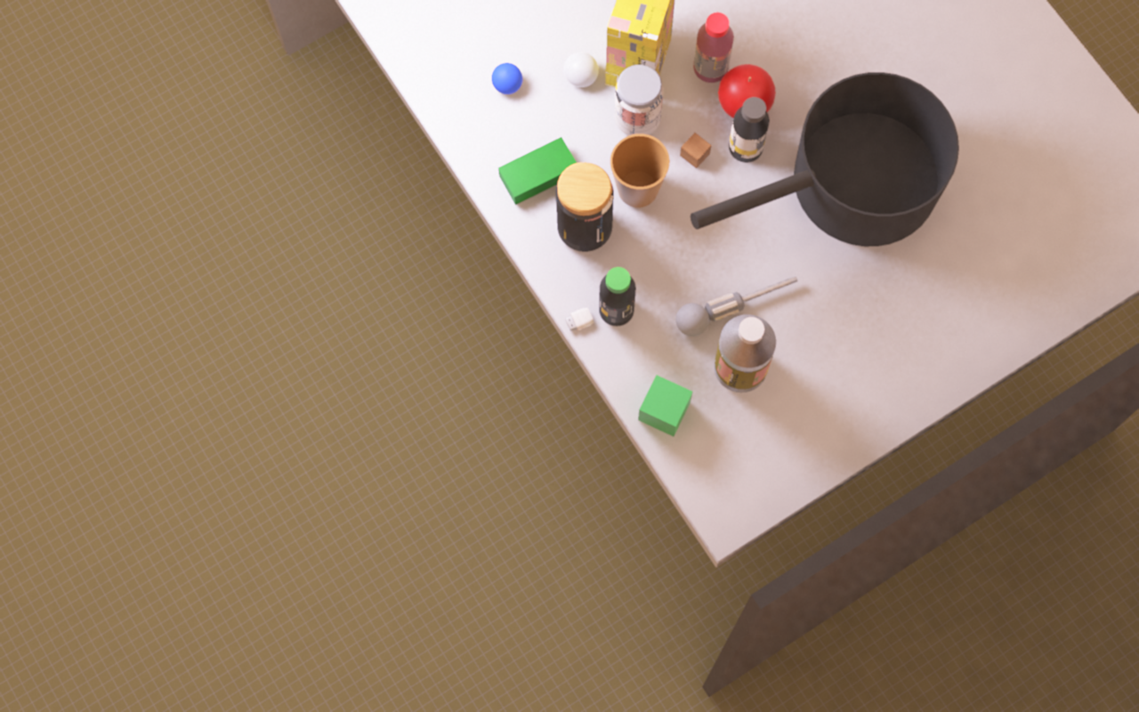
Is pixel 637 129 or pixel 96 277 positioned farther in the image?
pixel 96 277

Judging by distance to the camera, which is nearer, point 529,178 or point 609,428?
point 529,178

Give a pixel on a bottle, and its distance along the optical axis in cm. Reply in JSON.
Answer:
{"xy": [617, 297], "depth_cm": 220.4}

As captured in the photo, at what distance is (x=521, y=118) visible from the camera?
7.819 feet

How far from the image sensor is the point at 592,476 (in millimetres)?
3022

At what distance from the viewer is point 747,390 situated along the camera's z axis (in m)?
2.258

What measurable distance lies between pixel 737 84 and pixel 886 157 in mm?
226

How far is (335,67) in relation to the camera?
3.257 m

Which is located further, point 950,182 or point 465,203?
point 465,203

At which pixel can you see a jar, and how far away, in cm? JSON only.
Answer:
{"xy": [585, 206], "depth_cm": 219.5}

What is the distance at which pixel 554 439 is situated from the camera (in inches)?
119.77

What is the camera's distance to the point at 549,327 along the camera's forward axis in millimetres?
3102

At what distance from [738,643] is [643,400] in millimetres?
369

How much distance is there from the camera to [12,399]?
3071 millimetres

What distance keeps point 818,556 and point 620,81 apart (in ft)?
2.190

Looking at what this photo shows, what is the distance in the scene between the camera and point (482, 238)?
3.153 meters

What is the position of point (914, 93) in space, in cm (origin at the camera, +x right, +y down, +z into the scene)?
(44.7, -34.0, 229.1)

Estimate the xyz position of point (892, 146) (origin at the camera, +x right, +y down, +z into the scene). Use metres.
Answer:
(0.433, -0.280, 2.362)

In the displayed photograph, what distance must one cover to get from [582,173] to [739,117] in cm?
22.7
